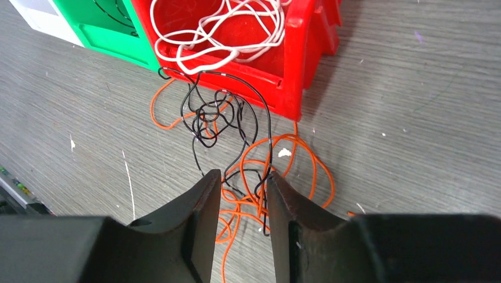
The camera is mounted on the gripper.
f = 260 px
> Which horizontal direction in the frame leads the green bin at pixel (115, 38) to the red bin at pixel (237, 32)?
right
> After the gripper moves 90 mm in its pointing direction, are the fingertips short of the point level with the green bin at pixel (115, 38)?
yes
